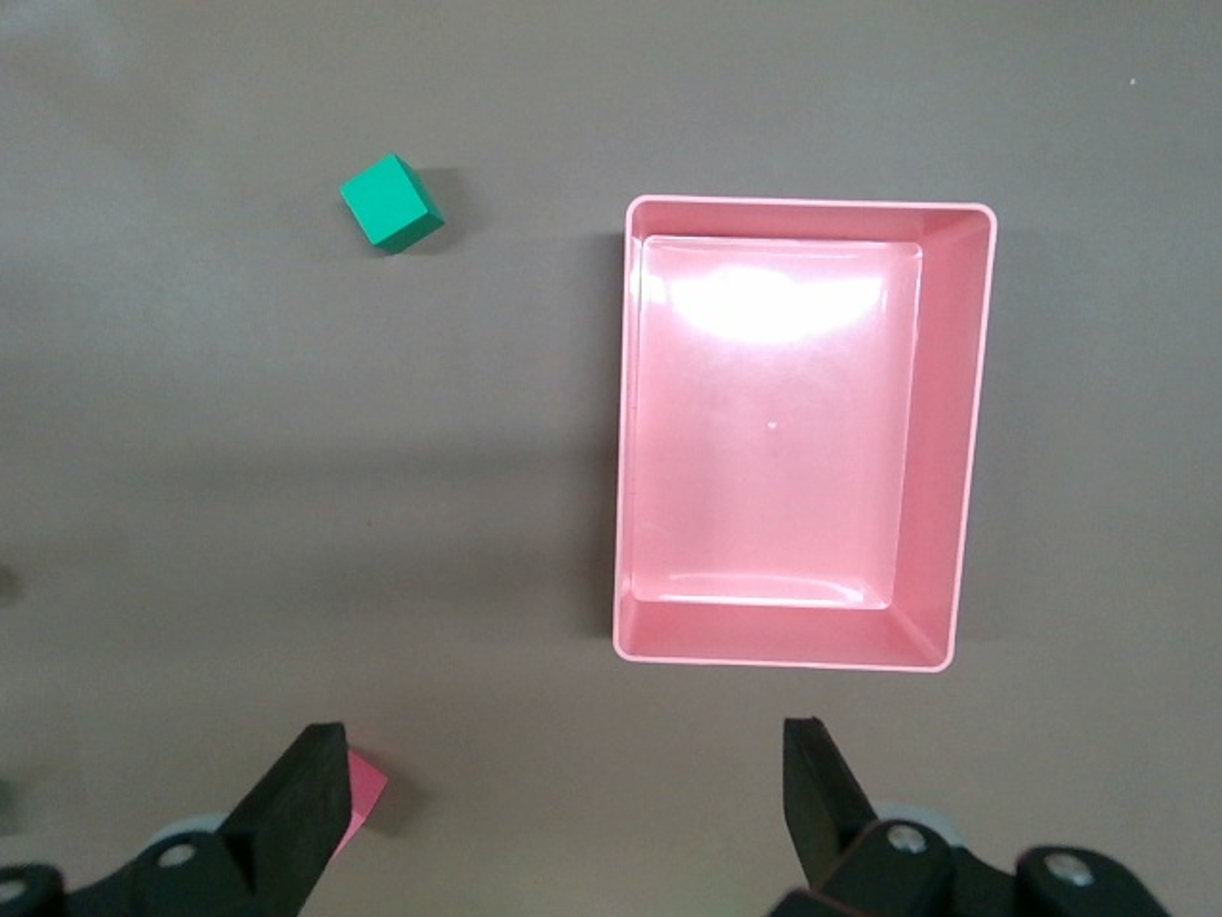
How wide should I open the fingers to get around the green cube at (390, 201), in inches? 2.1 in
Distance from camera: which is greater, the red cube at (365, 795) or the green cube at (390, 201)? the red cube
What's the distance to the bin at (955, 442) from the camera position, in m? 0.527 m
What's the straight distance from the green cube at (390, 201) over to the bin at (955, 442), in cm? 44.3 cm
